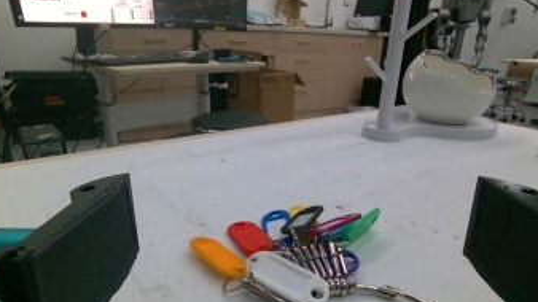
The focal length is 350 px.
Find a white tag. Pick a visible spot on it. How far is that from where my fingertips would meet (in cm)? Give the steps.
Where the fingertips would meet: at (295, 192), depth ≈ 11.4 cm
White tag: at (280, 275), depth ≈ 18.9 cm
Ahead = object depth - fingertip depth = 18.9 - 11.4 = 7.5 cm
Right of the fingertips ≈ -0.1 cm
Down from the fingertips ≈ 5.0 cm
Total distance = sqrt(ahead^2 + right^2 + down^2) = sqrt(7.5^2 + (-0.1)^2 + 5.0^2) = 9.0 cm
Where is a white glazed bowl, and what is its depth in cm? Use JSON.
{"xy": [449, 91], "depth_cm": 50.1}
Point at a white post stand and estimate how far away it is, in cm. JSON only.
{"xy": [398, 124], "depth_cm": 53.3}
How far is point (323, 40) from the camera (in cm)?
300.6
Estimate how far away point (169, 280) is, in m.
0.201
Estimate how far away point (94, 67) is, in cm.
148.3
